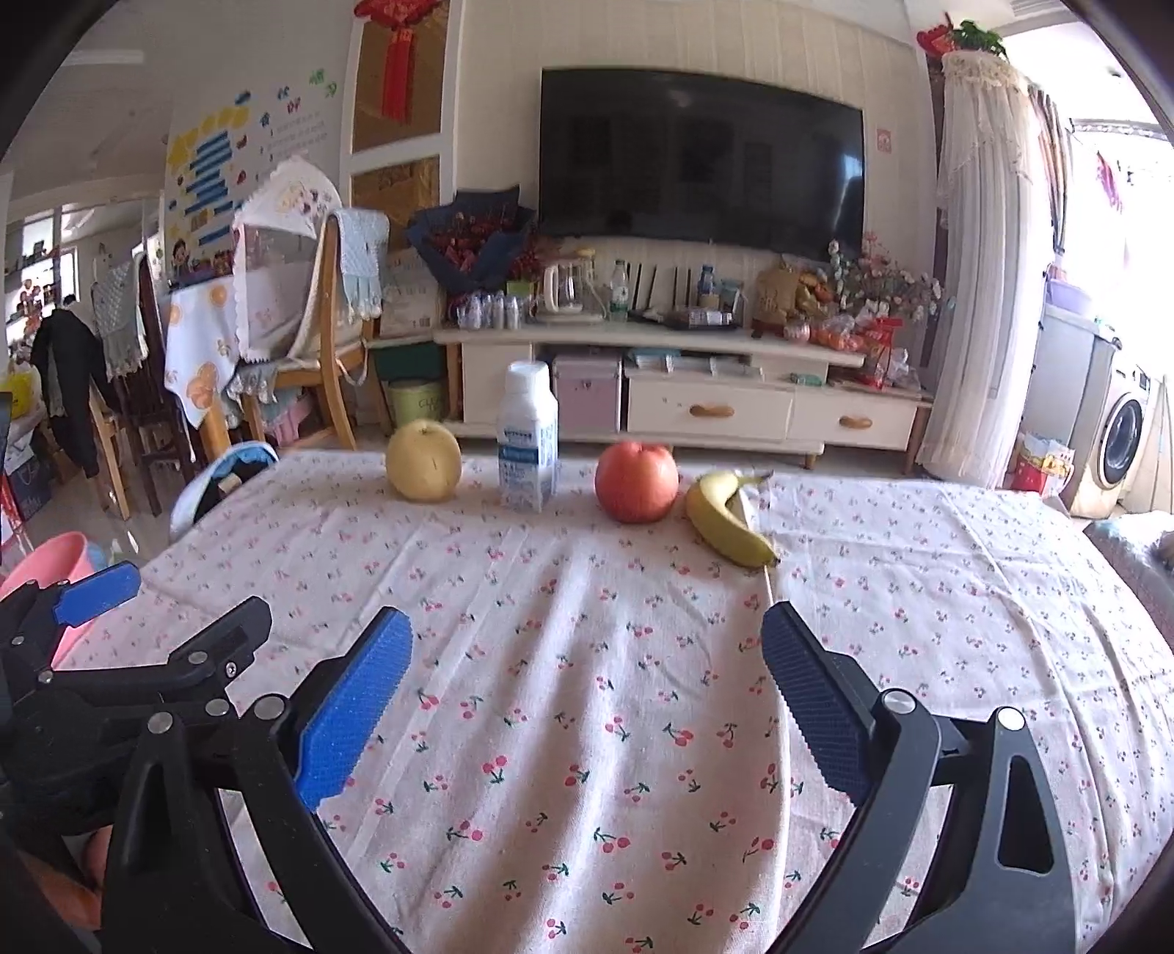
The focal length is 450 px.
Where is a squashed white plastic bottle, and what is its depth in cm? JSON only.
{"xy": [527, 419], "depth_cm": 38.5}
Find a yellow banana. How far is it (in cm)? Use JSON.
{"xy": [711, 492], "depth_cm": 40.6}
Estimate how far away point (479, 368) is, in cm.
141.0
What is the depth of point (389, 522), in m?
0.405
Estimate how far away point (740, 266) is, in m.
1.461
